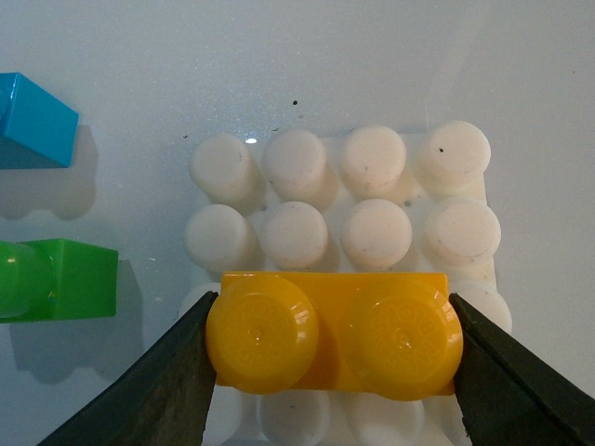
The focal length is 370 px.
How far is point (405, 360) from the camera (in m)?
0.07
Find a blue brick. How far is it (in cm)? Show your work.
Location: (33, 122)
Edges: (39, 86), (39, 167)
Size in the image = 167 - 86 = 81 px
Actual size ≈ 3.9 cm
Distance from the camera = focal length * actual size / size in the image = 370 * 3.9 / 81 = 17.8 cm
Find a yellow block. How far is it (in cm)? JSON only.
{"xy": [334, 333], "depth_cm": 9.0}
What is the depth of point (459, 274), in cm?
13.4
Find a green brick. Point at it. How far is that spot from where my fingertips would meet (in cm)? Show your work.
Where the fingertips would meet: at (328, 306), depth ≈ 10.2 cm
Green brick: at (56, 280), depth ≈ 13.6 cm
Ahead = object depth - fingertip depth = 13.6 - 10.2 = 3.4 cm
Right of the fingertips ≈ -9.8 cm
Down from the fingertips ≈ -0.2 cm
Total distance = sqrt(ahead^2 + right^2 + down^2) = sqrt(3.4^2 + (-9.8)^2 + (-0.2)^2) = 10.4 cm
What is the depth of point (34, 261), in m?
0.13
